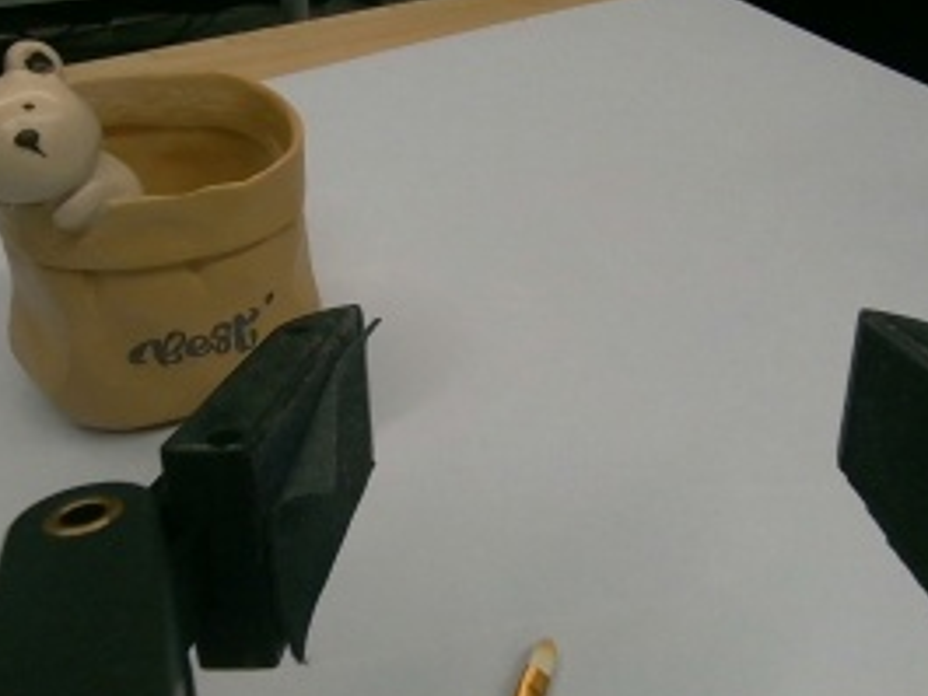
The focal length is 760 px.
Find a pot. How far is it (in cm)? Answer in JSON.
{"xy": [159, 274], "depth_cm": 18.6}
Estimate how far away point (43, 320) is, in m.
0.192
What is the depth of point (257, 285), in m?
0.206
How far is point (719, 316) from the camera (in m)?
0.295
